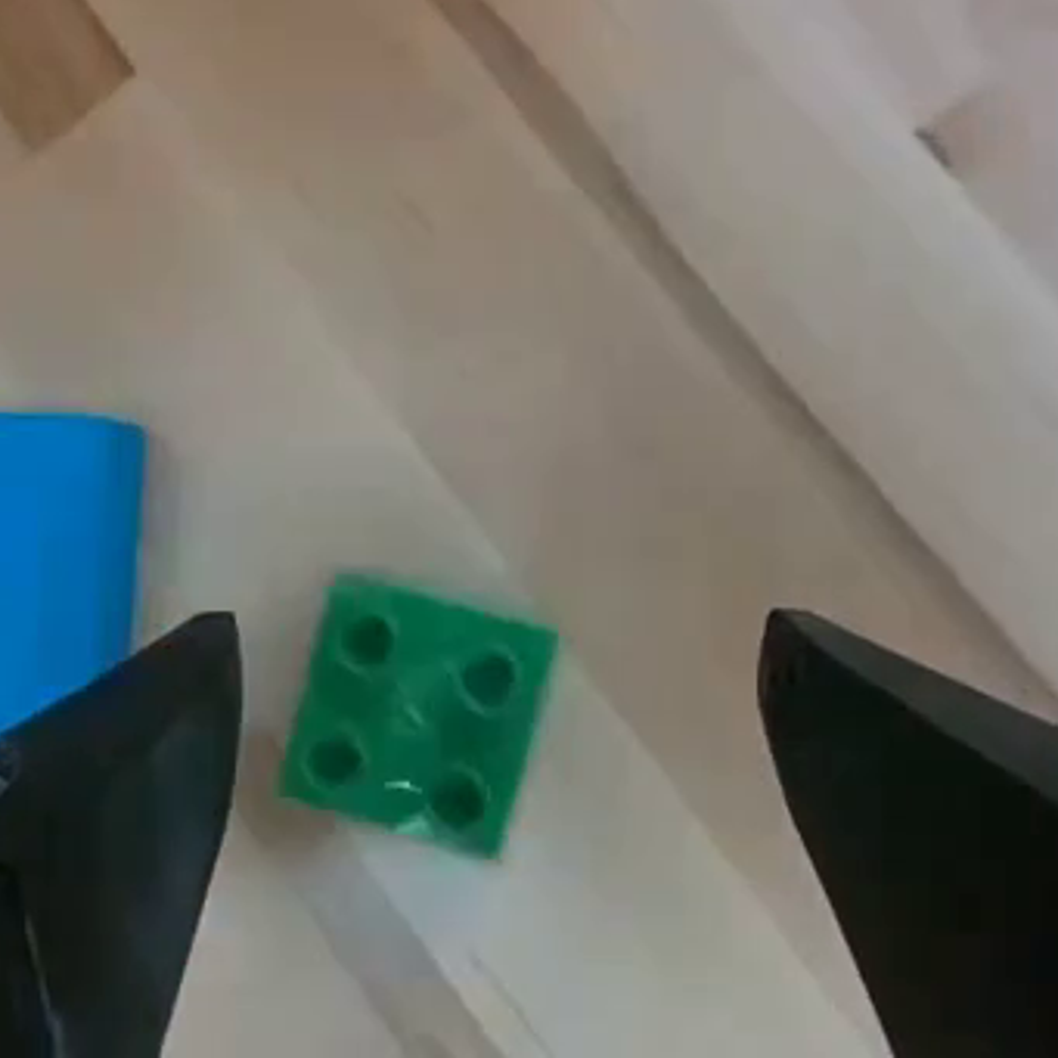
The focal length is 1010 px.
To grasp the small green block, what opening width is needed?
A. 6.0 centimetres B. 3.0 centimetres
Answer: B
